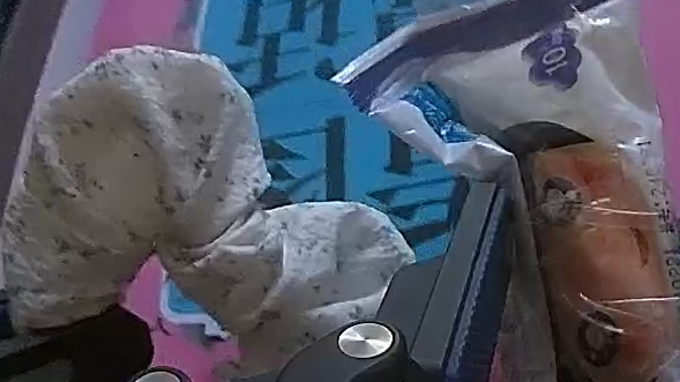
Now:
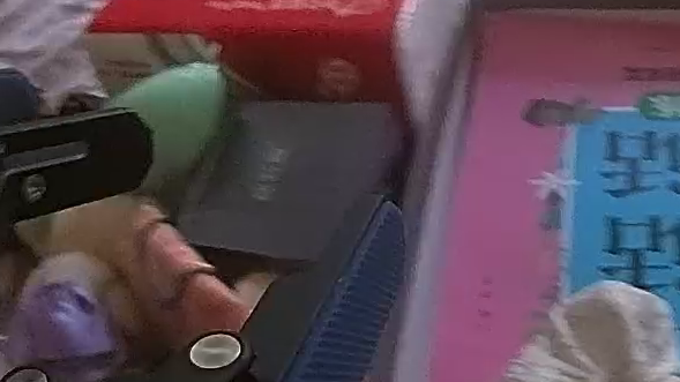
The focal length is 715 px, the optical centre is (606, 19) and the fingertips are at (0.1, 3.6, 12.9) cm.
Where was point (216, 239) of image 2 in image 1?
out of view
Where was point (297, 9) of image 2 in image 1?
out of view
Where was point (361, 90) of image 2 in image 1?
out of view
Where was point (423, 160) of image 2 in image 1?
out of view
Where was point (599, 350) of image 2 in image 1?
[116, 176]
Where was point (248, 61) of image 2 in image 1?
out of view
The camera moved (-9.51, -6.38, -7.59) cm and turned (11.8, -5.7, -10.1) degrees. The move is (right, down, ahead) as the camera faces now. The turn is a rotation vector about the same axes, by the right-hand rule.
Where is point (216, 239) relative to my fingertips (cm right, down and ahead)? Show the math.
In image 1: out of view, so can't triangulate
Estimated depth ~ 22.4 cm
Right of the camera ~ -14.2 cm
Down from the camera ~ 8.0 cm
Offset = (right, down, depth) - fingertips = (-14.2, 8.0, 22.4) - (0.1, 3.6, 12.9) = (-14.3, 4.4, 9.5) cm
Is that point where the fingertips would close? no
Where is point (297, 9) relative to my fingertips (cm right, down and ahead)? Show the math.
In image 1: out of view, so can't triangulate
Estimated depth ~ 28.9 cm
Right of the camera ~ -13.4 cm
Down from the camera ~ -0.4 cm
Offset = (right, down, depth) - fingertips = (-13.4, -0.4, 28.9) - (0.1, 3.6, 12.9) = (-13.5, -4.0, 16.0) cm
Is that point where the fingertips would close? no
